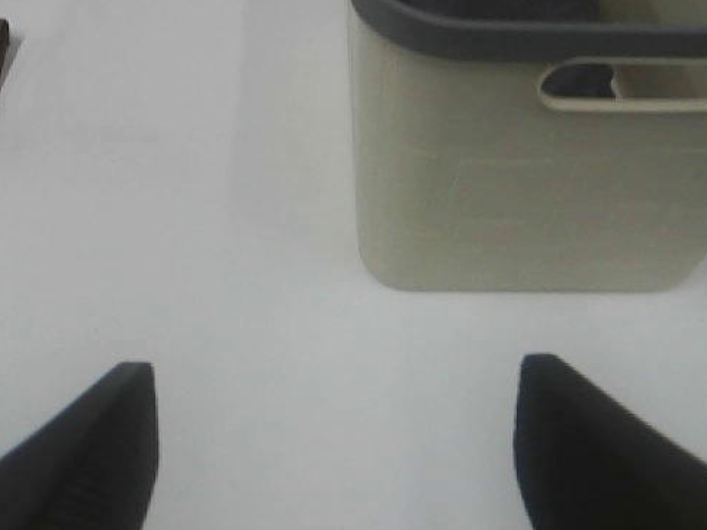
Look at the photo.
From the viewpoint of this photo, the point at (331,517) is 37.5 cm away.
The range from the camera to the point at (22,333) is 42.4 cm.
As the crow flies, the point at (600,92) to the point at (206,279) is 30.7 cm.
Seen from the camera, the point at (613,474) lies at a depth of 8.9 cm.
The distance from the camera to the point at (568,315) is 45.1 cm.
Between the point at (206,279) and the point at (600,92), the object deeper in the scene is the point at (600,92).
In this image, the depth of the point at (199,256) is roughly 46.3 cm.
